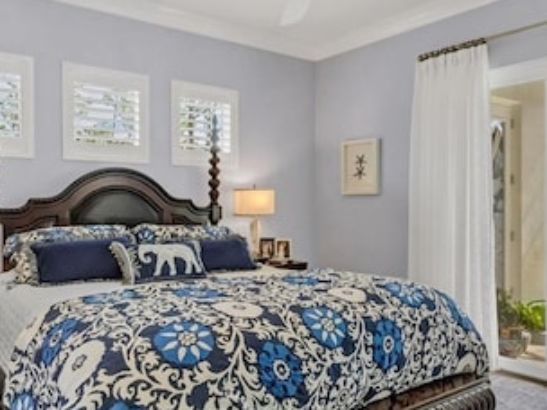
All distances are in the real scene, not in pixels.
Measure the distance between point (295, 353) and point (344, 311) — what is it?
14.6 inches

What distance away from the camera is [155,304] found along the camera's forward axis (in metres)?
1.97

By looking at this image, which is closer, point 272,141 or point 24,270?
point 24,270

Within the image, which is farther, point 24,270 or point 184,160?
point 184,160

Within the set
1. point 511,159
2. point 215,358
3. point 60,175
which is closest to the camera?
point 215,358

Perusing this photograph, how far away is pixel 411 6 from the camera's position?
4642 millimetres

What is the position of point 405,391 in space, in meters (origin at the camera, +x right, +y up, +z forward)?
(0.56, -0.83, 2.39)

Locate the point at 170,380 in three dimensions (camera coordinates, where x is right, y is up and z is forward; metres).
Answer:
(-0.33, -0.55, 1.54)

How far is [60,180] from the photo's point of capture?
3668 mm

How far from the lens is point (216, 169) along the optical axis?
14.8ft

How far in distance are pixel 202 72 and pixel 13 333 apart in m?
2.99

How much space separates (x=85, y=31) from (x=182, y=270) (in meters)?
2.13

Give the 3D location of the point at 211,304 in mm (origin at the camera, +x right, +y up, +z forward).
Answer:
(-256, -398, 2006)

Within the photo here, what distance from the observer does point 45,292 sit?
256 centimetres

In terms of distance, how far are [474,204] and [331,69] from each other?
209 centimetres

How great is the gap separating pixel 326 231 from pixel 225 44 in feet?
7.11

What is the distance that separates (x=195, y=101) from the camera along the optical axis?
15.0 feet

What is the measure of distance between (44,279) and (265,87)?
3124mm

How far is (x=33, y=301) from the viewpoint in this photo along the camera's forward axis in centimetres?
238

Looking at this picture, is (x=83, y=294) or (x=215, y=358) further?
(x=83, y=294)

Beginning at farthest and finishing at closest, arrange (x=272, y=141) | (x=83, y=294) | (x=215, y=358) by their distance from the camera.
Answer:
(x=272, y=141), (x=83, y=294), (x=215, y=358)

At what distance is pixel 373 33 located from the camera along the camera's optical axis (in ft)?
16.6

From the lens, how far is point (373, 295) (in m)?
2.43
